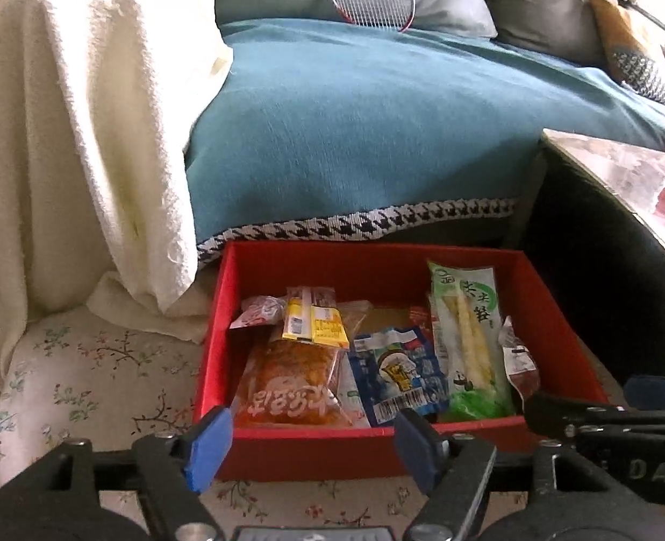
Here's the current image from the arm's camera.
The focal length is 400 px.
depth of the red box @ 544,330
Tell me briefly. Approximately 31.9 cm.
What is the direct line distance between the yellow packet @ 312,325 and the green bamboo-shoot packet @ 468,341? Tell me briefly. Looks like 12.9 cm.
Can you tell how far pixel 419,70 is from the camera? Tell me briefly. It's 44.7 cm away.
Give me the depth of the orange packet @ 288,384. Tell me briefly. 26.0 cm, roughly.
Range to the white towel @ 41,136? Tell me briefly. Close to 21.1 cm.
What depth would a depth sensor at the camera report for pixel 578,175? Tell me briefly. 33.0 cm.
Range to the teal blanket @ 363,126? Tell me briefly. I'd say 32.7 cm.
